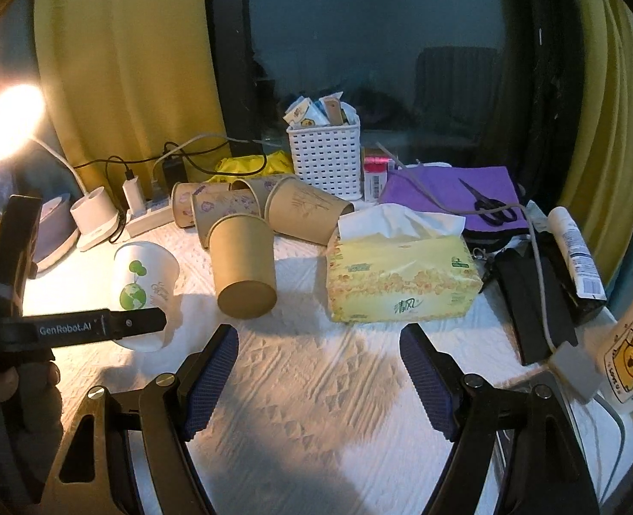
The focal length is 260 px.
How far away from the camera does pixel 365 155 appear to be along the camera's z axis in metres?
0.372

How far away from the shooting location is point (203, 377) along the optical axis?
0.076 metres

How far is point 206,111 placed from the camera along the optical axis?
35.4 cm

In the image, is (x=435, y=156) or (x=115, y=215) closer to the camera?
(x=115, y=215)

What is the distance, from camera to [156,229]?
1.247 feet

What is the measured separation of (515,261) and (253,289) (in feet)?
0.805

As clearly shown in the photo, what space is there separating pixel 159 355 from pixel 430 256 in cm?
24.9

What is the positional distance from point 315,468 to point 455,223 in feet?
0.709

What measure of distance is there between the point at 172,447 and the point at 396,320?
187 mm

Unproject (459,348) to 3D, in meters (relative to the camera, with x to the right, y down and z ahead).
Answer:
(0.115, 0.073, 0.182)

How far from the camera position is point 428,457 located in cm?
12.2

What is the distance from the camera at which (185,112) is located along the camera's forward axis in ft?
1.126

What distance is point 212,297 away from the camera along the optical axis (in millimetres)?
256

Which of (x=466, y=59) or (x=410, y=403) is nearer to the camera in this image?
(x=410, y=403)

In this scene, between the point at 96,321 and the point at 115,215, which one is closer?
the point at 96,321

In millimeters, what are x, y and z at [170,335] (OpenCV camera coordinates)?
(-140, 75, 218)

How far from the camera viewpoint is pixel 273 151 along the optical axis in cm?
46.4
